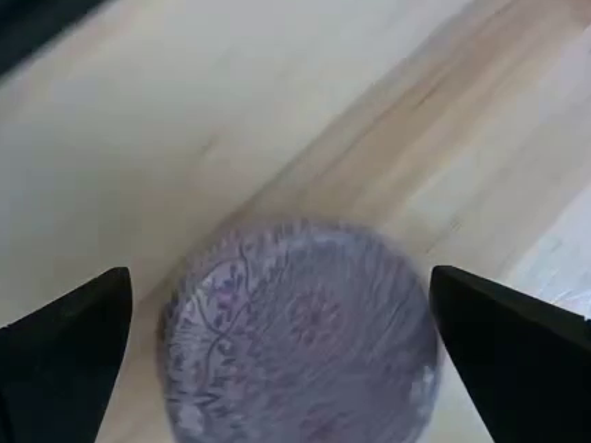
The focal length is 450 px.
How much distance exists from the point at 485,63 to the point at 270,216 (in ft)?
0.284

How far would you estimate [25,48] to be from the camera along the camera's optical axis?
101 millimetres

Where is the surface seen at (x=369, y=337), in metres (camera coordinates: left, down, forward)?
(-0.018, 0.029, 0.114)

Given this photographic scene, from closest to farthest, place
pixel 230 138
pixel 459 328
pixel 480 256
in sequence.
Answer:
pixel 459 328, pixel 230 138, pixel 480 256

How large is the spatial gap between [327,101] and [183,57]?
0.042 m

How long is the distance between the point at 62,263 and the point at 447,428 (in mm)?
129

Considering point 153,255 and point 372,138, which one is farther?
point 372,138

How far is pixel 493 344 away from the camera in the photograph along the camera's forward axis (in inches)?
3.50

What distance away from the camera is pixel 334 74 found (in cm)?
13.0

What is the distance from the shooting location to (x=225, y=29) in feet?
0.388

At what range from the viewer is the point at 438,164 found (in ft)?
0.475

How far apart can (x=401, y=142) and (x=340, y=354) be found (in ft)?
0.218

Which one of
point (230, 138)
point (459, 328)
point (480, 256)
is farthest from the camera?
point (480, 256)

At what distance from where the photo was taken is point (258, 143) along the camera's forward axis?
0.123m

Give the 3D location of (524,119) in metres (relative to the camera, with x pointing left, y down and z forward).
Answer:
(-0.075, -0.034, 0.156)

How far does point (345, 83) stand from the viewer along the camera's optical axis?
0.432ft

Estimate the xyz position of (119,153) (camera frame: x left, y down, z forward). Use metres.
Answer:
(0.045, -0.017, 0.110)

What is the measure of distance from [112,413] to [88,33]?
9.8 centimetres

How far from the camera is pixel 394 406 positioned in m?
0.114

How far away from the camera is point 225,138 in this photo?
4.72 inches

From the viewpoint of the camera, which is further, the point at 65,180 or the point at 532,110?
the point at 532,110

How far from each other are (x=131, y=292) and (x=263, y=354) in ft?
0.114

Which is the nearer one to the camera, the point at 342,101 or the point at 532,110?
the point at 342,101
